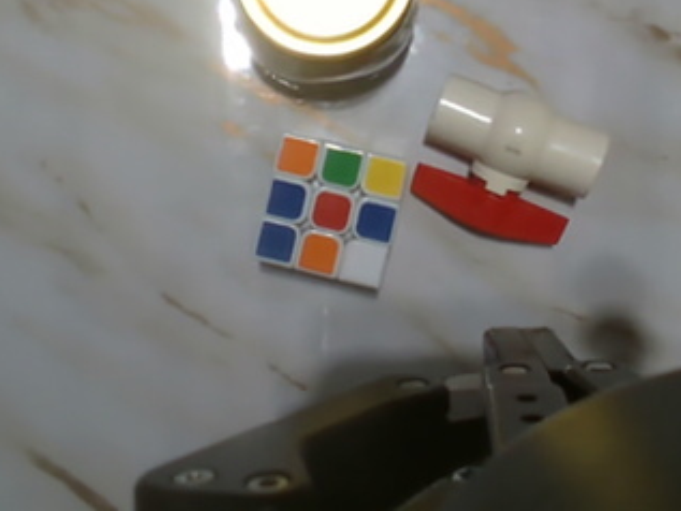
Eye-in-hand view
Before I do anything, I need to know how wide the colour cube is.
0.052 m
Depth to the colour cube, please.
0.400 m
